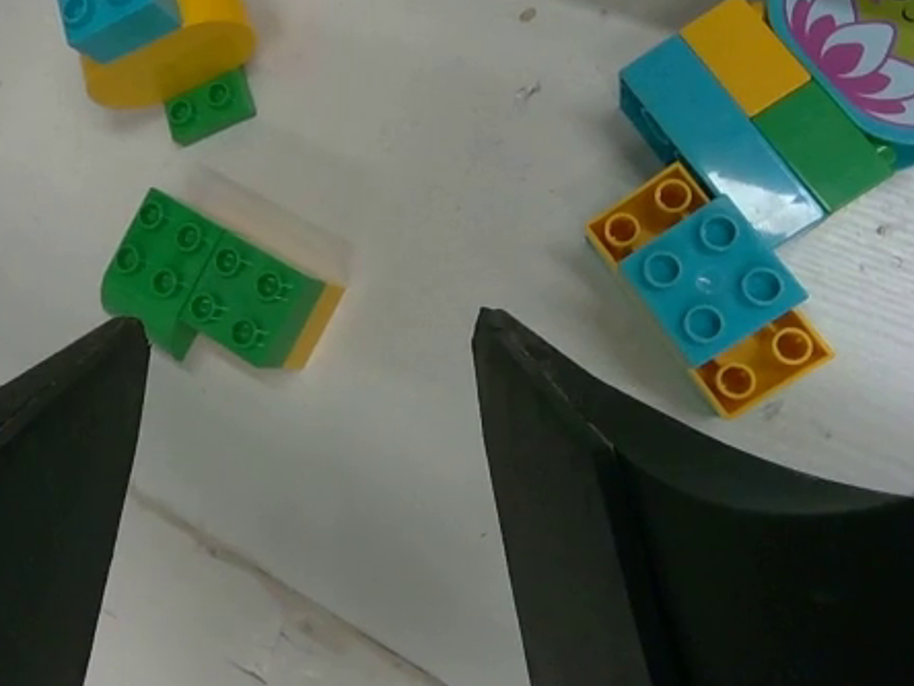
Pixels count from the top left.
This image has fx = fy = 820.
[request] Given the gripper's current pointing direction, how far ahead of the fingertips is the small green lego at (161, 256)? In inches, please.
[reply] 3.1 in or so.
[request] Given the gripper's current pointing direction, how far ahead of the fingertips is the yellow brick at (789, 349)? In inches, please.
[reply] 1.1 in or so.
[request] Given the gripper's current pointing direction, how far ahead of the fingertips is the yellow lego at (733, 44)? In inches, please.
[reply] 3.8 in or so.
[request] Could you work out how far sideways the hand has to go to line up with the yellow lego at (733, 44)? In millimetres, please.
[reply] Roughly 114 mm to the right.
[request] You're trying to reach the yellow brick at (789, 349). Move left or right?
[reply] My answer: right.
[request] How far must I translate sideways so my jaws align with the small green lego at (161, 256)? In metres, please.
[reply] Close to 0.050 m to the left.
